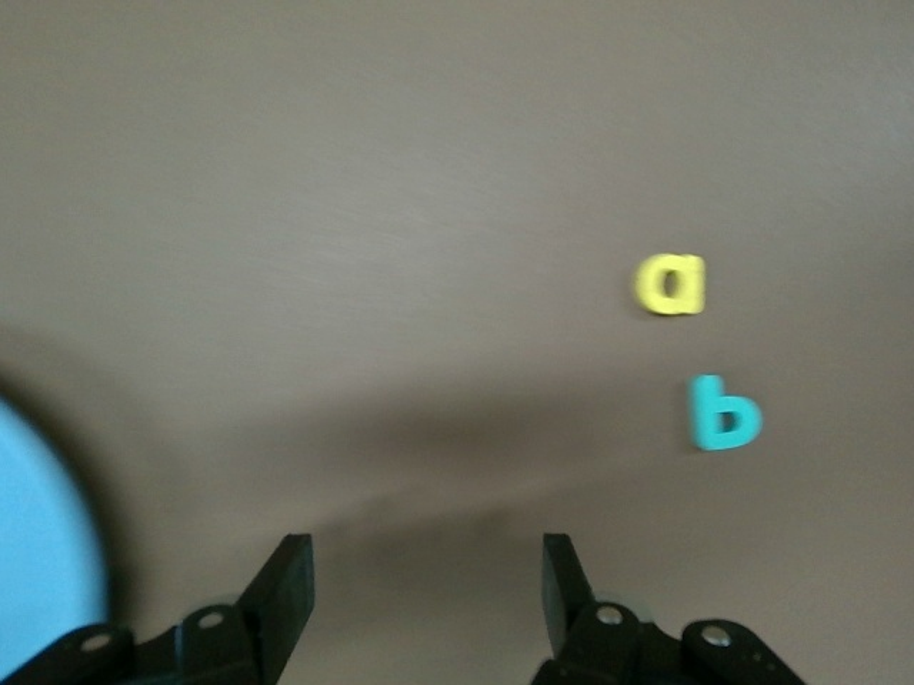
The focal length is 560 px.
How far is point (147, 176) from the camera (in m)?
0.22
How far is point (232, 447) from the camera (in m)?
0.22
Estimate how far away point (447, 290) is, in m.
0.23
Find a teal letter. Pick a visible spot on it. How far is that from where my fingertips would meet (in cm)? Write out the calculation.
Where the fingertips would meet: pixel (426, 557), depth ≈ 16.4 cm
Teal letter: pixel (711, 434), depth ≈ 23.0 cm
Forward = object depth - fingertip depth = 23.0 - 16.4 = 6.6 cm
Right of the fingertips ≈ 11.5 cm
Down from the fingertips ≈ -2.6 cm
Distance = √(forward² + right² + down²) = √(6.6² + 11.5² + (-2.6)²) = 13.5 cm
